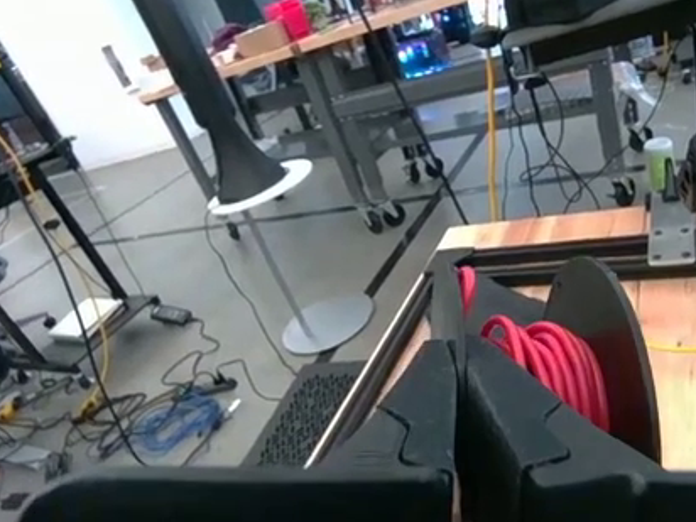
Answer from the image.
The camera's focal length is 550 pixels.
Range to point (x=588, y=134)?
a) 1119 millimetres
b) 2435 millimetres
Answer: b) 2435 millimetres
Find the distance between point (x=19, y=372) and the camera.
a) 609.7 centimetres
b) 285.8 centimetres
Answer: b) 285.8 centimetres
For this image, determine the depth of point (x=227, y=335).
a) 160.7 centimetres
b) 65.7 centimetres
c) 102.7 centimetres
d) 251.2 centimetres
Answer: d) 251.2 centimetres
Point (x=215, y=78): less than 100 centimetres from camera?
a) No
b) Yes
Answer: a) No
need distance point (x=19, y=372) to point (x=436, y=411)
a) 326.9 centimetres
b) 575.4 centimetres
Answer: a) 326.9 centimetres
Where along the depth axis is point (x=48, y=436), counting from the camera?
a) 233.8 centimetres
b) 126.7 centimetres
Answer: a) 233.8 centimetres
